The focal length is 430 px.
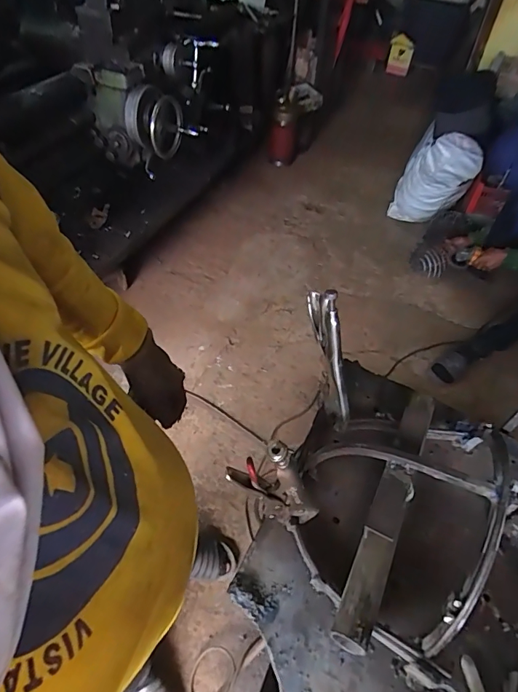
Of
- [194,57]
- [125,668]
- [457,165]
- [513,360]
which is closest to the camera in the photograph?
[125,668]

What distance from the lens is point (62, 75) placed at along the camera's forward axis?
1.421m

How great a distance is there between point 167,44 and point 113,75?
20.0cm

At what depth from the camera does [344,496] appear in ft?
1.591

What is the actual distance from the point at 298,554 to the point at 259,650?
81.0 cm

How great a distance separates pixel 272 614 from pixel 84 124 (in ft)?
5.309

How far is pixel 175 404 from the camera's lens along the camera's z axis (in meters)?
0.641

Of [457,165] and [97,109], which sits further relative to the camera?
[457,165]

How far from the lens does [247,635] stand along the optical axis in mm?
1094

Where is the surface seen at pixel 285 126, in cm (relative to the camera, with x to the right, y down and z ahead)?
(15.8, -130.9, 255.5)

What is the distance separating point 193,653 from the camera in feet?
3.491

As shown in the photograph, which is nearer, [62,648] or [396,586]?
[62,648]

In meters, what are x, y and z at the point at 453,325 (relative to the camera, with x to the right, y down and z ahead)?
(0.857, -0.088, 1.886)

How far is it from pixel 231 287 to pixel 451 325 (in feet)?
3.272

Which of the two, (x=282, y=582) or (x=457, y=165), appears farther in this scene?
(x=457, y=165)

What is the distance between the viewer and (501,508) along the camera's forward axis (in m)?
0.364

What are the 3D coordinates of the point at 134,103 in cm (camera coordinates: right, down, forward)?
(-39.6, -77.5, 136.9)

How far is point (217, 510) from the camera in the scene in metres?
1.298

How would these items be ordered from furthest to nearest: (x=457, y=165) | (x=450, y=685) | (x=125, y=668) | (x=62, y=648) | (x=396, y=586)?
(x=457, y=165) → (x=396, y=586) → (x=450, y=685) → (x=125, y=668) → (x=62, y=648)

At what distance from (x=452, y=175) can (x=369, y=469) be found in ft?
7.310

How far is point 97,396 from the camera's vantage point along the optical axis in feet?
0.965

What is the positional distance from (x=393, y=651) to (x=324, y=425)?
0.771 ft

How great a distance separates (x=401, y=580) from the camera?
0.421 m
